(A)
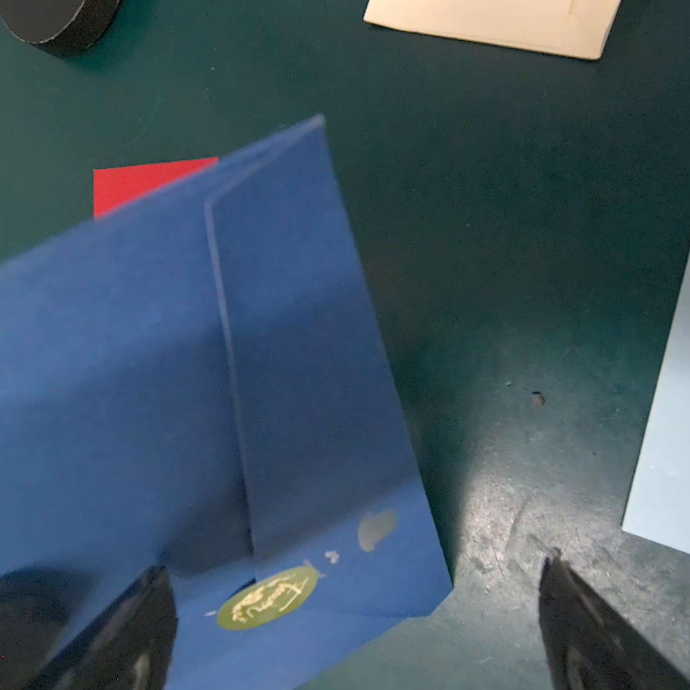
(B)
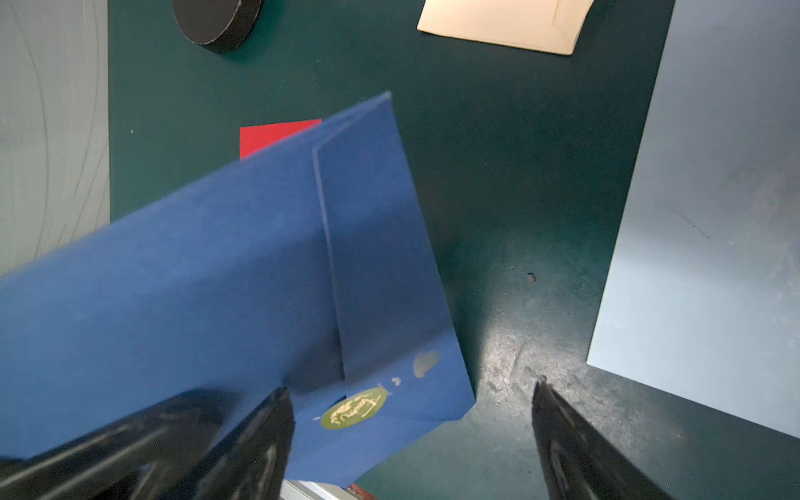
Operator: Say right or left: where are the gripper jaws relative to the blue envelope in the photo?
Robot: right
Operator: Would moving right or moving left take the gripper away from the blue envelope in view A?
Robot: right
